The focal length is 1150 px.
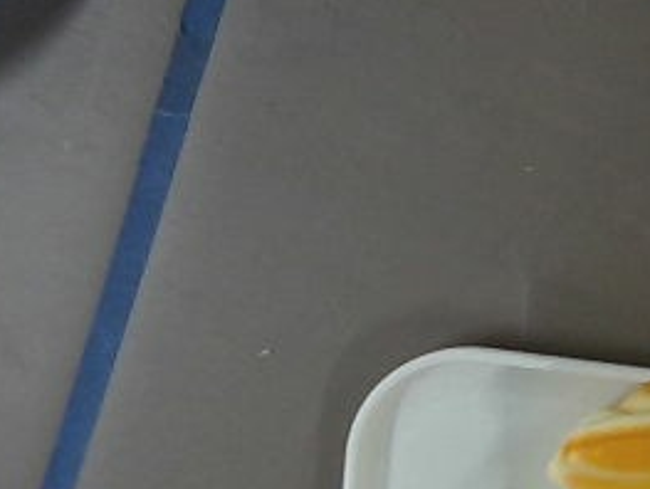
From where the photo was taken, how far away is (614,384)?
1.009 feet

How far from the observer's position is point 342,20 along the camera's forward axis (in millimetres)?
313

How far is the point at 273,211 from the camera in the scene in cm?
32.6

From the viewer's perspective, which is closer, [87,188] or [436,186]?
[436,186]

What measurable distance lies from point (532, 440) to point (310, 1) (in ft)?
0.440

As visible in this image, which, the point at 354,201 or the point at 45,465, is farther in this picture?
the point at 45,465

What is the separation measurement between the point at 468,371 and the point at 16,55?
15.2cm

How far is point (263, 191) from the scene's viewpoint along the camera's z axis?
0.325 meters

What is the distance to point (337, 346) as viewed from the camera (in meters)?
0.327

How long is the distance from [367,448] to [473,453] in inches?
1.18

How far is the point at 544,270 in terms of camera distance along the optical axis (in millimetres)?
310

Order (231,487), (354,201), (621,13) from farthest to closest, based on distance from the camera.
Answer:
(231,487)
(354,201)
(621,13)

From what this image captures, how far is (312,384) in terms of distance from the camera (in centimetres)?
33.1

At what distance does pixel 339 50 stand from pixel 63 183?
88 mm

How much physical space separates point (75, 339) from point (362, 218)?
0.092m

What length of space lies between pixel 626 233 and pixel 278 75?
103mm

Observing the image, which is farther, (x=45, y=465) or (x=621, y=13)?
(x=45, y=465)

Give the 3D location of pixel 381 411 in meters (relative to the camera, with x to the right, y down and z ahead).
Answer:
(0.016, 0.046, 0.319)

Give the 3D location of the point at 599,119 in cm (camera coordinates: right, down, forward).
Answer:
(7.2, -3.3, 30.1)

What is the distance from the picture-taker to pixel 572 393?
0.311 meters

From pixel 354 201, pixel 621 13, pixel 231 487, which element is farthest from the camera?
pixel 231 487

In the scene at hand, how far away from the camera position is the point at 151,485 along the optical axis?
34.7 cm

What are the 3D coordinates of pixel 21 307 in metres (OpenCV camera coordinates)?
(-0.087, 0.019, 0.347)
